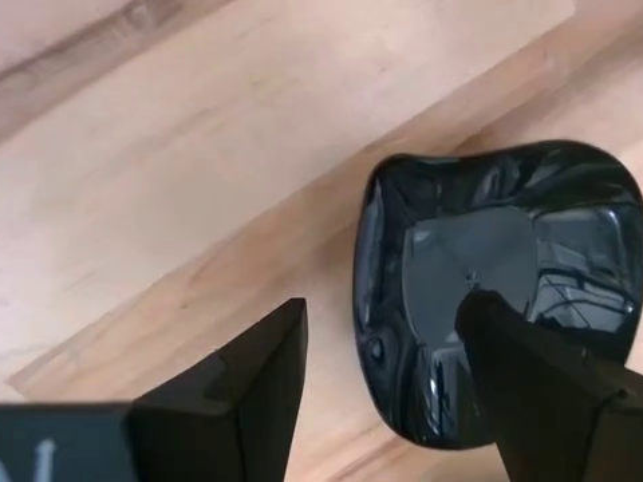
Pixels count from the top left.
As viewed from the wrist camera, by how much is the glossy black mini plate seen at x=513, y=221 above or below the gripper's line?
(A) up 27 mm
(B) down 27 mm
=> A
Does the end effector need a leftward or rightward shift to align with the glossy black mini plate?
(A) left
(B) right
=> B
